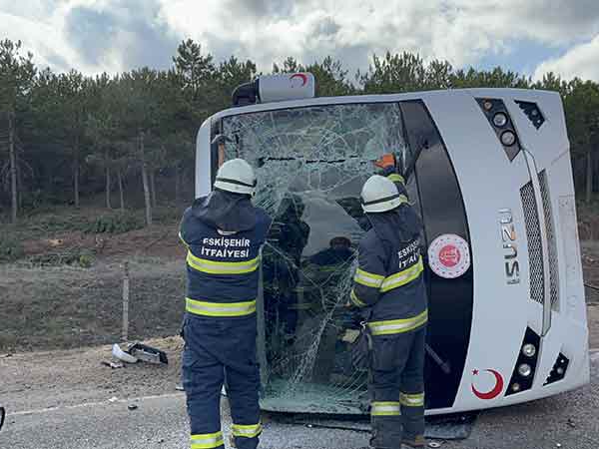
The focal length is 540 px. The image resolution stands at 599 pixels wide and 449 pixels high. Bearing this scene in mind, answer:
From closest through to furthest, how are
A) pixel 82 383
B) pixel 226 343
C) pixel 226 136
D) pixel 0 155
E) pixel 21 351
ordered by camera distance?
pixel 226 343, pixel 226 136, pixel 82 383, pixel 21 351, pixel 0 155

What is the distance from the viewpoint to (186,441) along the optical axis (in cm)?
364

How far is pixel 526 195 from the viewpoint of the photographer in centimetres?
327

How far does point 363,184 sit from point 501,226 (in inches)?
36.0

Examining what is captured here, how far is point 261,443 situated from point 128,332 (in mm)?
6856

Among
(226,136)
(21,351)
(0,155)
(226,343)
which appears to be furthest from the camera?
(0,155)

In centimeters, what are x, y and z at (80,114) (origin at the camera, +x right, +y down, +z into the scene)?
(-1225, -619, 3137)

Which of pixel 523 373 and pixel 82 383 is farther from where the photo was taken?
pixel 82 383

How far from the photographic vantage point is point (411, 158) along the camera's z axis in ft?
11.1

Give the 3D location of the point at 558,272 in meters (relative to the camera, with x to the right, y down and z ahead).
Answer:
(1.62, 0.30, 3.30)

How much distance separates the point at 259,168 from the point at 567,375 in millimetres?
2422

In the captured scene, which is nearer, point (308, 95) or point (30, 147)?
point (308, 95)

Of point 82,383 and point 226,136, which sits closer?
point 226,136

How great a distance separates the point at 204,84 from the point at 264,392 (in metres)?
25.6

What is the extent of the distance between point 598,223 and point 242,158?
2698cm

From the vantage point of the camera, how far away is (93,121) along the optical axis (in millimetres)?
28222

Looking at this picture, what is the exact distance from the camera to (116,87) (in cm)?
2880

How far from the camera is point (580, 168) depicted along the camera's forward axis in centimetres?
3415

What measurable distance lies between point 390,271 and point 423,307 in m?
0.31

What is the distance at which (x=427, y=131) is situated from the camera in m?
3.35

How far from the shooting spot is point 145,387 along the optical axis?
16.6 feet

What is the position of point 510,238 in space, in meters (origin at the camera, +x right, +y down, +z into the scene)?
(1.29, 0.09, 3.24)

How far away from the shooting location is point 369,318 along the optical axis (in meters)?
3.27
